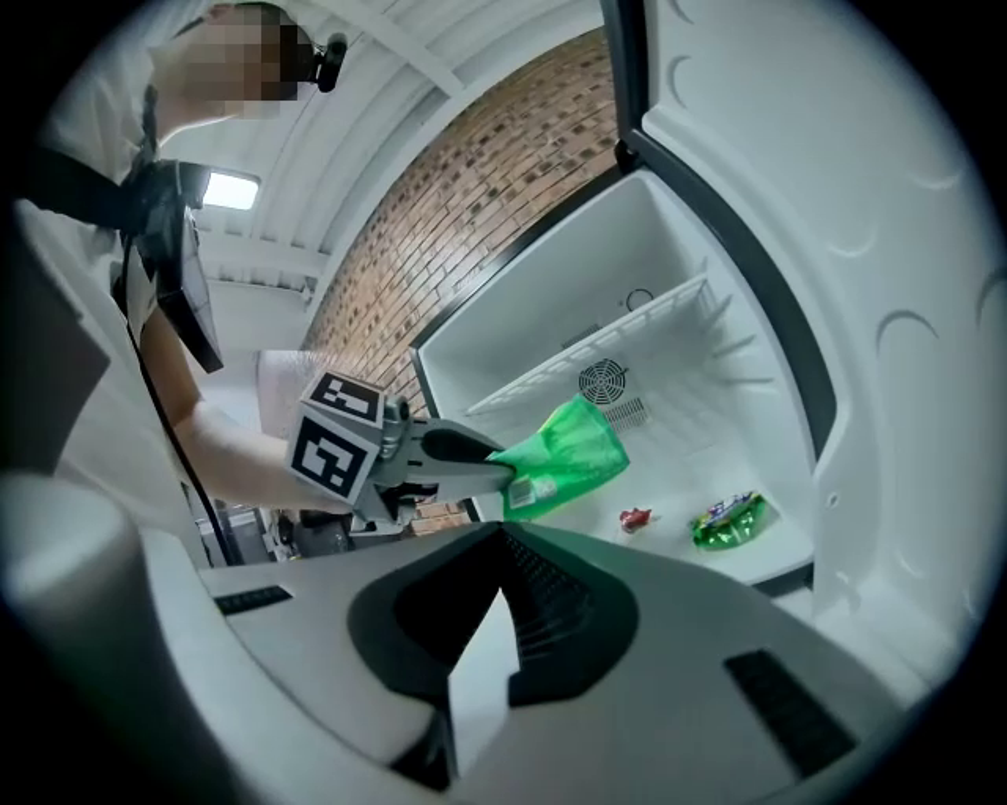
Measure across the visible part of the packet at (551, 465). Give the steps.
Physical size ~ 12.1 cm
Opposite edges: (504, 499), (611, 424)
Size in pixels = sqrt((611 - 504)**2 + (499 - 424)**2) = 131 px
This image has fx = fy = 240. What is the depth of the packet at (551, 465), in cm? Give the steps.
Distance from the camera = focal length * physical size / size in pixels = 240 * 12.1 / 131 = 22.2 cm
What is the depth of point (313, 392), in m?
0.15
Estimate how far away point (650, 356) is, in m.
0.34
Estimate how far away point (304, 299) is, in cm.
156.1
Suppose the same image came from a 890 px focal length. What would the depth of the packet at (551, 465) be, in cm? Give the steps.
Distance from the camera = focal length * physical size / size in pixels = 890 * 12.1 / 131 = 82.2 cm
